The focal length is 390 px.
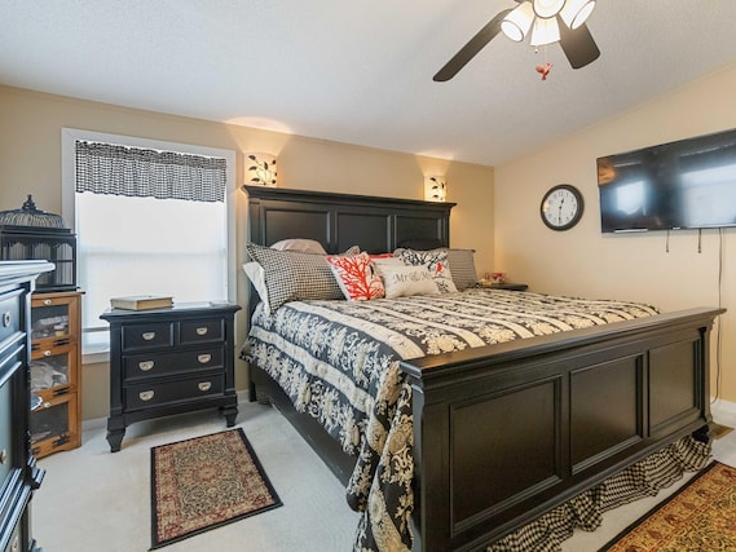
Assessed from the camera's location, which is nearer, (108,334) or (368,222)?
(108,334)

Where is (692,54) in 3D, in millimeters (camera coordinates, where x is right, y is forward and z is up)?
(2297, 2718, 1564)

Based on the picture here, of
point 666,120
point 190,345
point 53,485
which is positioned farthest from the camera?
point 666,120

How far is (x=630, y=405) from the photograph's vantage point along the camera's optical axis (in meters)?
1.87

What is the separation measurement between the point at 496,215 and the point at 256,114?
3018 mm

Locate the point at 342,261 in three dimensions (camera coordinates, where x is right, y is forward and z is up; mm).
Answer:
(-189, 2953, 107)

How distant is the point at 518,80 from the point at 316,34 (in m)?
1.56

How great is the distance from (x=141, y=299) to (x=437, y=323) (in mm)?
1972

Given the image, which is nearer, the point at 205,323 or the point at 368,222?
the point at 205,323

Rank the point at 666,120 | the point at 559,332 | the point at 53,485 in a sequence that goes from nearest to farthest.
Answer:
the point at 559,332 < the point at 53,485 < the point at 666,120

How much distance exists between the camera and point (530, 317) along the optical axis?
1902 millimetres

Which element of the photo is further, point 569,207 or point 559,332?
point 569,207

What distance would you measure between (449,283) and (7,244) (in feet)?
9.53

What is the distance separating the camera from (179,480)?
2.12 m

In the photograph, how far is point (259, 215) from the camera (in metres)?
3.30

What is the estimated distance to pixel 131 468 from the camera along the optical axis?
225cm

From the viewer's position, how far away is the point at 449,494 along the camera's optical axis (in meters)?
1.29

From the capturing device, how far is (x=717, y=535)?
1614mm

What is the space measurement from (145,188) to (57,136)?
0.58 metres

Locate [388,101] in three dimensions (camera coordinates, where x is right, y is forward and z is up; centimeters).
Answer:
(17, 311, 138)

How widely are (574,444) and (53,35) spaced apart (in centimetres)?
330

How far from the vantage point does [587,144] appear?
3.82 meters

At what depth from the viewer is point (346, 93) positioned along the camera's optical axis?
9.68 ft
